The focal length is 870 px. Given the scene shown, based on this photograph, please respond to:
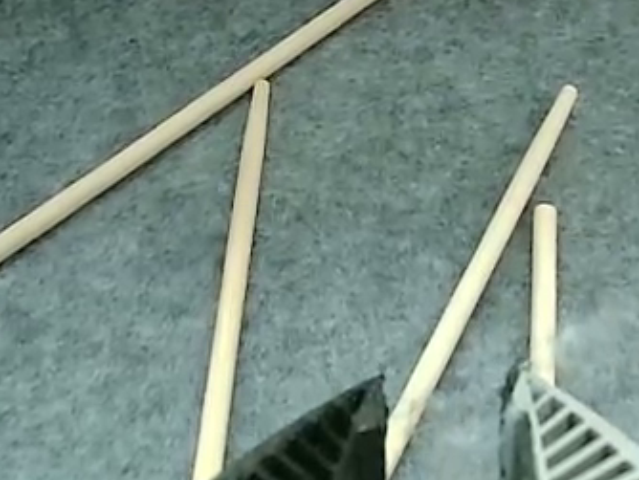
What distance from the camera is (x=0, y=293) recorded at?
0.202m

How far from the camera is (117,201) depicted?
0.212 m

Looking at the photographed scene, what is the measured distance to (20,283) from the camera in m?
0.203

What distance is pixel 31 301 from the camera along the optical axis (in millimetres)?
201

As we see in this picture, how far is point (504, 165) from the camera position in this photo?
0.700 feet
